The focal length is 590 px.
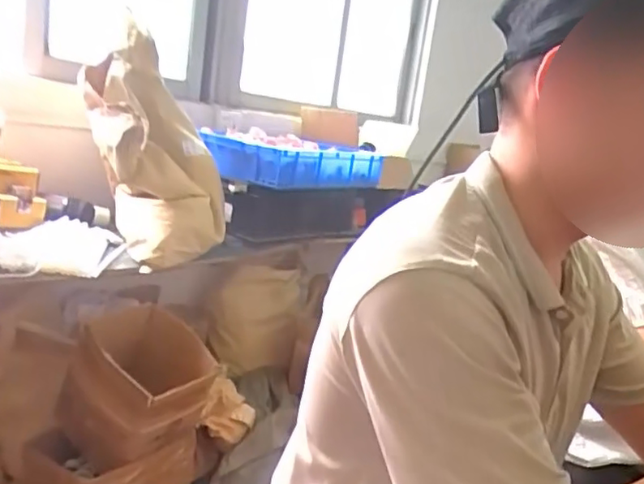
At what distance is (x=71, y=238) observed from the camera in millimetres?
1510

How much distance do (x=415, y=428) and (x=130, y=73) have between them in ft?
3.984

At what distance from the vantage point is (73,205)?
5.279 feet

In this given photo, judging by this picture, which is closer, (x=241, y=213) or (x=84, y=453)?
(x=84, y=453)

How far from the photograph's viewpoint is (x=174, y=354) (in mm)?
1406

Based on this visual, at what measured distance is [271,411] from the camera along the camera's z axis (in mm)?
1802

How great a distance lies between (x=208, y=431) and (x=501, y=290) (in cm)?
133.7

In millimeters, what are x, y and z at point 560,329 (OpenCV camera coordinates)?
(235, 86, 585)

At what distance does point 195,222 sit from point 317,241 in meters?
0.565

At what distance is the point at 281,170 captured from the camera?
160.9 cm

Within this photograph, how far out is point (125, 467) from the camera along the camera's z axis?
1.360 meters

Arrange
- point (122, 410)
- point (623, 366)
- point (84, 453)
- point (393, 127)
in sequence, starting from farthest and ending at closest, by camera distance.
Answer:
1. point (393, 127)
2. point (84, 453)
3. point (122, 410)
4. point (623, 366)

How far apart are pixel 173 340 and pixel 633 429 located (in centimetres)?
103.5

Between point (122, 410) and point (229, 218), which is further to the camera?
point (229, 218)

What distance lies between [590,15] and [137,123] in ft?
3.229

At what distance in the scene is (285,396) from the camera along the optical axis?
1895 mm

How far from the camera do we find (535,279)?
522 millimetres

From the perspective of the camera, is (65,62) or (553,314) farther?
(65,62)

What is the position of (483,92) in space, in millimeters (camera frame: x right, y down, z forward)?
(157, -145, 577)

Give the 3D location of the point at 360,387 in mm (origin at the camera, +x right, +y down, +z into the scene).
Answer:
(32, 122, 496)

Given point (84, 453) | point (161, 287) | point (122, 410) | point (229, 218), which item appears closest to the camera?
point (122, 410)

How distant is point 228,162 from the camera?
168.2 centimetres

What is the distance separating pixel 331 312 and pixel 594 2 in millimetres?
370
